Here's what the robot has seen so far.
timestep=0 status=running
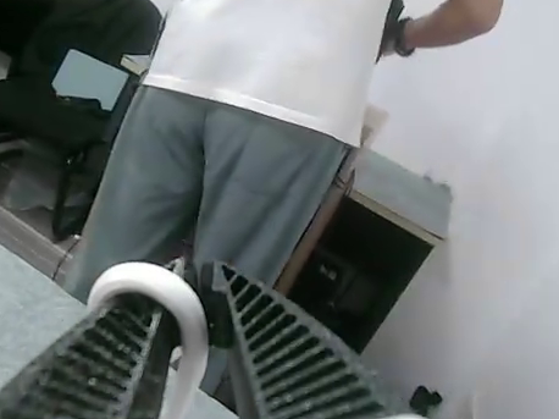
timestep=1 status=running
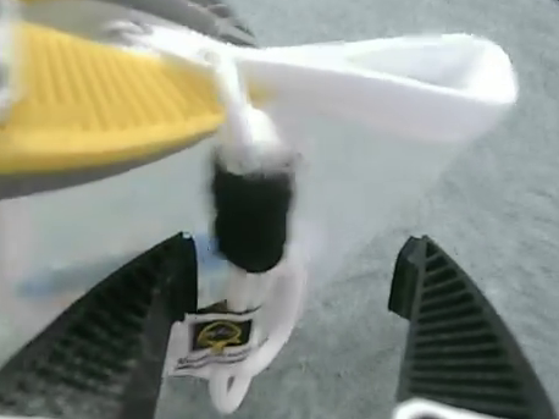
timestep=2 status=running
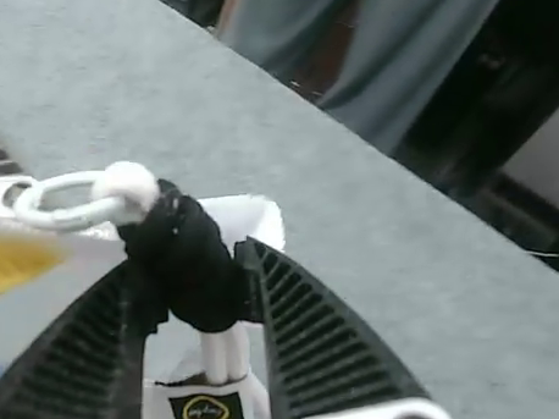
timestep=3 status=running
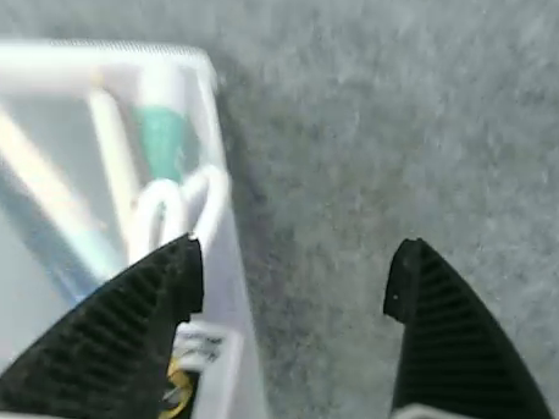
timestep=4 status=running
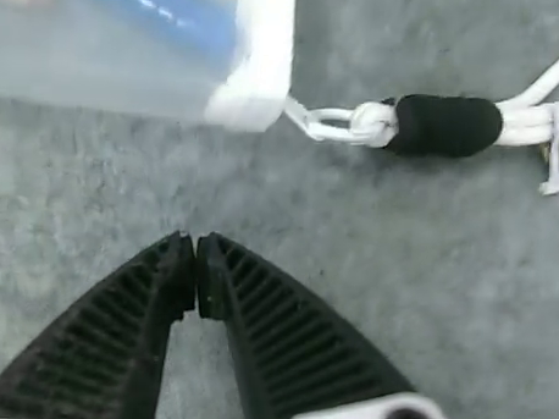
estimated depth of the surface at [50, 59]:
14 cm
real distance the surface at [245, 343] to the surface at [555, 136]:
12 cm
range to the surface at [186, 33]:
15 cm
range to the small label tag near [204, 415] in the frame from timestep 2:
15 cm
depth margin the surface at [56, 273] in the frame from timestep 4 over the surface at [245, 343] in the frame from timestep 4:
4 cm
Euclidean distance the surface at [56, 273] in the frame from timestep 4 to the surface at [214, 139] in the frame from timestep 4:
5 cm
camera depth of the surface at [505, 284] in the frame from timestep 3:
26 cm
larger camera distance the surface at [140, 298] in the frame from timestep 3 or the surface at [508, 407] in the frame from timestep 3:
the surface at [140, 298] in the frame from timestep 3
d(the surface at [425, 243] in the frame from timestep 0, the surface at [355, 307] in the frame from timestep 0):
29 cm
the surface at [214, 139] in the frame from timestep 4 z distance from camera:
15 cm
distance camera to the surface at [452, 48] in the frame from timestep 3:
24 cm
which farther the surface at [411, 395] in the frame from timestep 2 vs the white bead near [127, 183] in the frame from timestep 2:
the white bead near [127, 183] in the frame from timestep 2
